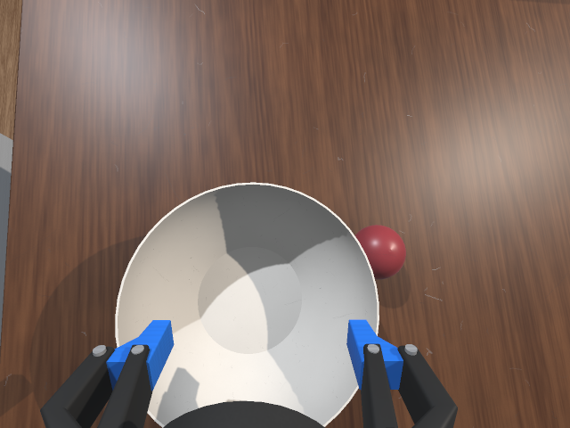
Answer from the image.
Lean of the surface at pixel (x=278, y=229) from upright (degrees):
43
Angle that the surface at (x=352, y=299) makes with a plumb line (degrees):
27
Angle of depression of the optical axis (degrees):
77
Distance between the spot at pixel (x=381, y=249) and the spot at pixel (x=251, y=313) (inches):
4
